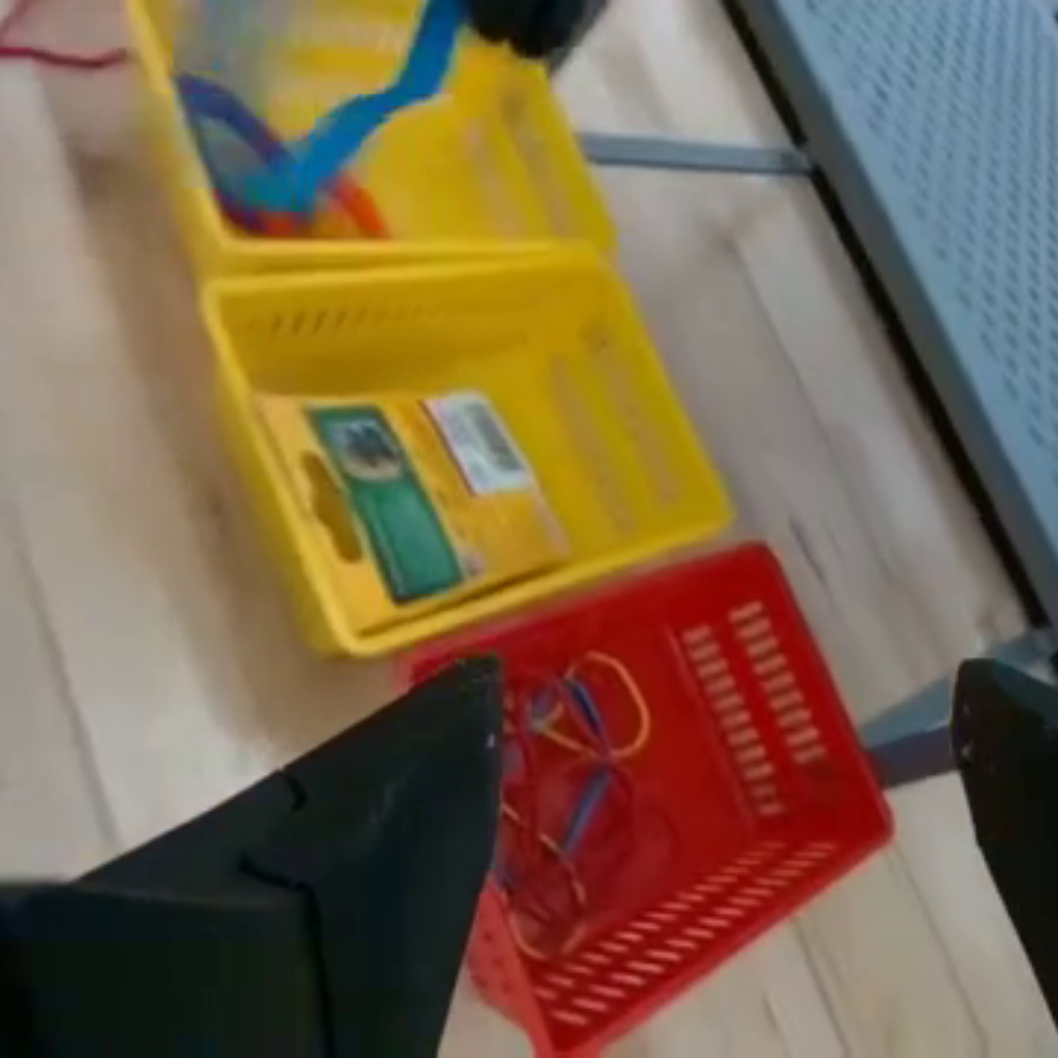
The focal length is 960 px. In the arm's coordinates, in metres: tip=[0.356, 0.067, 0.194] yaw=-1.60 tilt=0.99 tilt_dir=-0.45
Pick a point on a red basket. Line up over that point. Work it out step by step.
Red basket: pixel (750, 774)
Where the gripper would land: (280, 903)
Error right in the picture ≈ 0.162 m
Error up in the picture ≈ 0.059 m
Picture right, in the arm's axes = (cos(yaw), sin(yaw)) = (cos(-1.60), sin(-1.60)) = (-0.029, -1.000)
Picture up, in the arm's axes = (-sin(yaw), cos(yaw)) = (1.000, -0.029)
Move = error right × picture right + error up × picture up = 0.162 × (-0.029, -1.000) + 0.059 × (1.000, -0.029) = (0.054, -0.164) m
New position = tip + move = (0.356, 0.067) + (0.054, -0.164) = (0.410, -0.097) m
Distance to move = √(0.054² + (-0.164)²) = 0.173 m
Lined up already (within 0.02 m)? 0.173 ≥ 0.02, so no
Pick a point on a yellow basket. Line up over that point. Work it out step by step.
Yellow basket: pixel (471, 171)
Where the gripper would land: (280, 903)
Error right in the picture ≈ 0.021 m
Error up in the picture ≈ 0.292 m
Picture right, in the arm's axes = (cos(yaw), sin(yaw)) = (cos(-1.60), sin(-1.60)) = (-0.029, -1.000)
Picture up, in the arm's axes = (-sin(yaw), cos(yaw)) = (1.000, -0.029)
Move = error right × picture right + error up × picture up = 0.021 × (-0.029, -1.000) + 0.292 × (1.000, -0.029) = (0.291, -0.029) m
New position = tip + move = (0.356, 0.067) + (0.291, -0.029) = (0.647, 0.038) m
Distance to move = √(0.291² + (-0.029)²) = 0.292 m
Lined up already (within 0.02 m)? 0.292 ≥ 0.02, so no
